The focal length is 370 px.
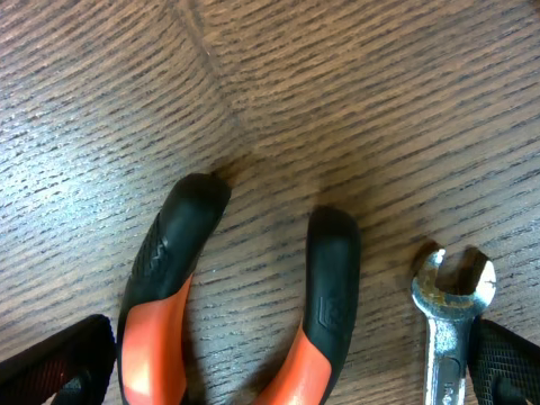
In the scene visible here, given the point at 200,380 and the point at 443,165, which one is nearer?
the point at 443,165

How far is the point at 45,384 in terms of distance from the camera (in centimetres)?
7.2

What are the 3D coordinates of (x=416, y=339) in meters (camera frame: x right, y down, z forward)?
(0.040, 0.037, 0.097)

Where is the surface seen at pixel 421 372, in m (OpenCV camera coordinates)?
(0.043, 0.048, 0.100)

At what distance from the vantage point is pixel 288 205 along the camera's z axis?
0.293ft

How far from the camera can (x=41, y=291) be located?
0.105 meters

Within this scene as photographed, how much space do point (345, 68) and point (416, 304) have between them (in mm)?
59

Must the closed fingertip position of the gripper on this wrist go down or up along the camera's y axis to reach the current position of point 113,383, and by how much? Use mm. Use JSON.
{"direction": "down", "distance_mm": 19}

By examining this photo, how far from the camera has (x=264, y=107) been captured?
0.273ft

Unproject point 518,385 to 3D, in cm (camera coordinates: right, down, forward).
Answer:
(5.1, 3.8, 7.2)

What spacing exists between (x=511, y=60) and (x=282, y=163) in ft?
0.178

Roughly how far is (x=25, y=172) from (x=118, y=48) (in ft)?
0.131

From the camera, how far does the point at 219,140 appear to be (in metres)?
0.086

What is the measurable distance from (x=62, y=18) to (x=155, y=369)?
0.082 meters

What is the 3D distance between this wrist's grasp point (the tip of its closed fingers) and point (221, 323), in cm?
2.0

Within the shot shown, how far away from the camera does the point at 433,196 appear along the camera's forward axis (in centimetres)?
8.5

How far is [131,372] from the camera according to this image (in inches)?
3.39

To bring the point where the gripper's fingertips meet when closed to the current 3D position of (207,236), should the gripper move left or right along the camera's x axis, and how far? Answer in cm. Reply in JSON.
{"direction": "left", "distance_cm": 1.9}

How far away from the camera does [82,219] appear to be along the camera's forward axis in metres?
0.096

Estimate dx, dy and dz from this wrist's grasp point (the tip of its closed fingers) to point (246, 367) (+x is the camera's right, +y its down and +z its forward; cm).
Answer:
(-1.2, 1.3, 1.0)

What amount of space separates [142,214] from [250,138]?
0.034 m

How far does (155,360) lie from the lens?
86mm

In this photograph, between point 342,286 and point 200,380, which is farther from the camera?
point 200,380

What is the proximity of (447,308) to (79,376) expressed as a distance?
0.087 m
